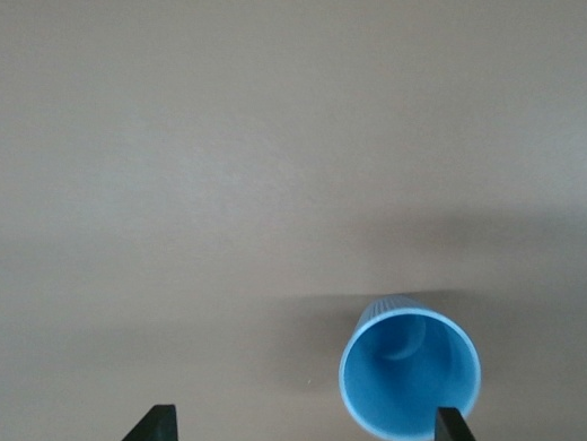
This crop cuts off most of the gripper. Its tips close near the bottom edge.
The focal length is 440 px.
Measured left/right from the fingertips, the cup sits 2.9 in right.
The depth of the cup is 13.8 in.
